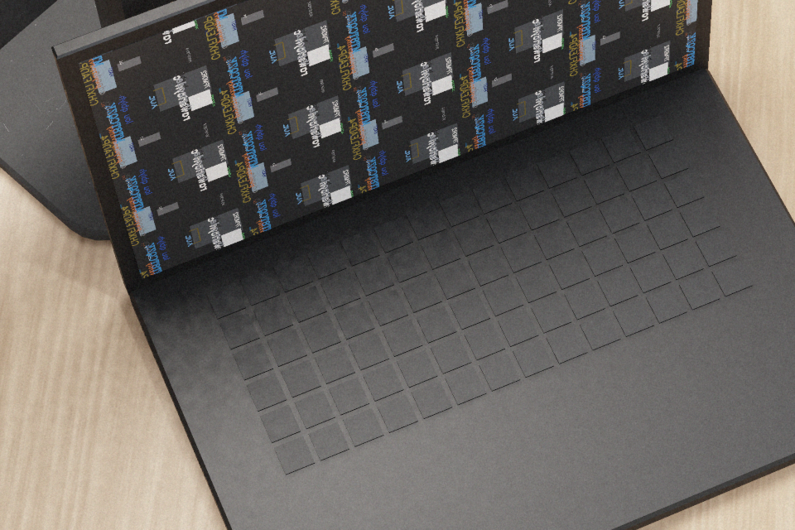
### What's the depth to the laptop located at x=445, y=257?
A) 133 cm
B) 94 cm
A

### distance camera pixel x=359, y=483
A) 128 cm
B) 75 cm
A

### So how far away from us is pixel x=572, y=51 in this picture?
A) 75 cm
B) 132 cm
B

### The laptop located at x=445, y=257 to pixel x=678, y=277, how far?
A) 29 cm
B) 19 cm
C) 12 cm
C

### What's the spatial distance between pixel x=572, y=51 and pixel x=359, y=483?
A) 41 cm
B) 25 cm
B

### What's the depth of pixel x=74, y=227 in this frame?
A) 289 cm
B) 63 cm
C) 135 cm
C

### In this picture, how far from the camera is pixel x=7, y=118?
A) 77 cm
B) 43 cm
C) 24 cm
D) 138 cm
D

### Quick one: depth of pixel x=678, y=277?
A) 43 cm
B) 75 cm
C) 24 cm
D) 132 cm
D

